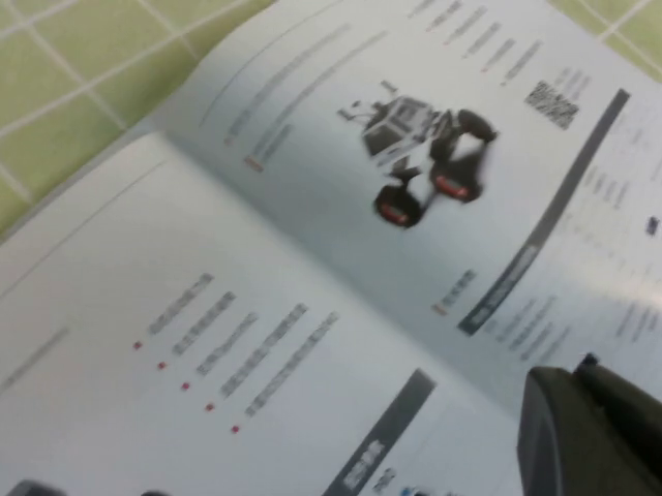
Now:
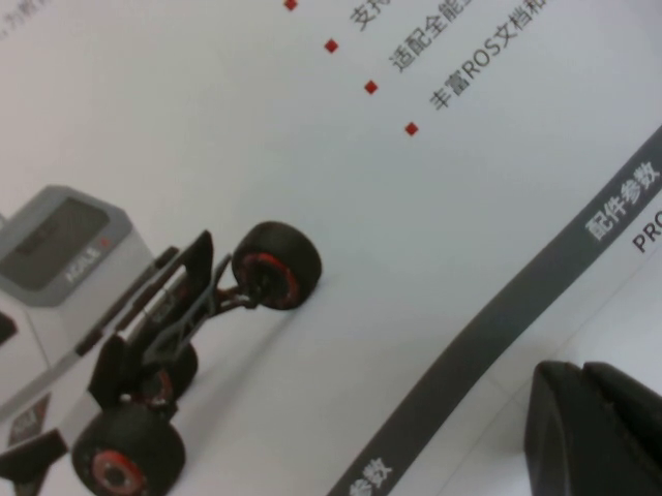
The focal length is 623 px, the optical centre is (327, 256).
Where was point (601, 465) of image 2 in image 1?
on the gripper
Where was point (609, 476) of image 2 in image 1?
on the gripper
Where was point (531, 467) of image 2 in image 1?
on the gripper
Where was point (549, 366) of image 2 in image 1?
on the gripper
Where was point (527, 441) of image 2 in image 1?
on the gripper
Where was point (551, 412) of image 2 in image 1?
on the gripper
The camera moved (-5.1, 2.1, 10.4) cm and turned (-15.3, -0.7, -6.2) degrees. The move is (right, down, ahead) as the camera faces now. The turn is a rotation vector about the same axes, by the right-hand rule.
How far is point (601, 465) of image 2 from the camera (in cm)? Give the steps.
In image 1: it moves with the camera, so can't triangulate
Depth ~ 7.5 cm
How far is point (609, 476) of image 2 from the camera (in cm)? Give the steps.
In image 1: it moves with the camera, so can't triangulate
Depth ~ 7.3 cm
